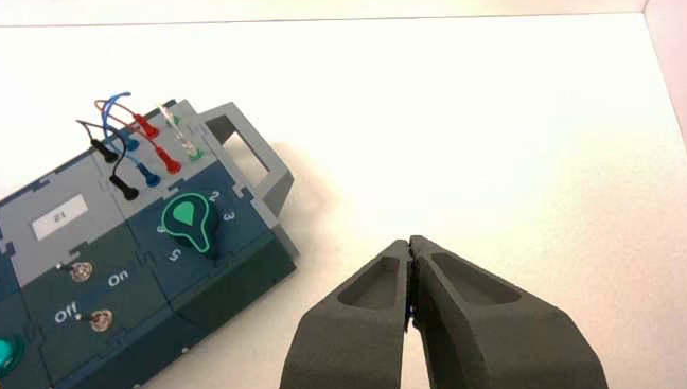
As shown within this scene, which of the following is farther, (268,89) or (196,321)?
(268,89)

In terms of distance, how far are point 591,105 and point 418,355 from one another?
1.152 ft

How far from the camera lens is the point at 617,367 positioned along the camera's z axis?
1.235 ft

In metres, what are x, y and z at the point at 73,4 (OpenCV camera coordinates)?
(-0.413, -0.293, 0.714)

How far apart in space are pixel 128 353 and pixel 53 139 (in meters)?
0.383

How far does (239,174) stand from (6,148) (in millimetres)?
401

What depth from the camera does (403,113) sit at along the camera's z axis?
0.547m

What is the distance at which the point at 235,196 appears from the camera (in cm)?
42.7

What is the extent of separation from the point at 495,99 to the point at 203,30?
0.449 m

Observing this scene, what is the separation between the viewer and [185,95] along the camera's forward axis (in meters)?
0.628

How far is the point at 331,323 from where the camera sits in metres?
0.082

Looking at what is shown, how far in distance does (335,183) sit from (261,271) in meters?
0.138

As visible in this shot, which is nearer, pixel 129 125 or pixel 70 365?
pixel 70 365

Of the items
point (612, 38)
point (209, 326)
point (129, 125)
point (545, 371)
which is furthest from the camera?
point (612, 38)

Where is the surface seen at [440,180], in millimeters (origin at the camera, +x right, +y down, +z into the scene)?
(108, -16, 494)

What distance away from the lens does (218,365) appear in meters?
0.441

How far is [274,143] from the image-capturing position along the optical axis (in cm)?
56.0

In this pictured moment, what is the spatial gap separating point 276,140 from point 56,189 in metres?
0.229

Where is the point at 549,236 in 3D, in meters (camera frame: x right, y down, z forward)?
(0.209, 0.043, 0.442)

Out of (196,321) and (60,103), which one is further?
(60,103)

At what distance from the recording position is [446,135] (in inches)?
20.54

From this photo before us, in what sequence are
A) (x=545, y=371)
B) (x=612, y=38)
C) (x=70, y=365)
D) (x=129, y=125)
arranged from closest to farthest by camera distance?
(x=545, y=371), (x=70, y=365), (x=129, y=125), (x=612, y=38)

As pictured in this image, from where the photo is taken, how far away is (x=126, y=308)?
1.286 feet
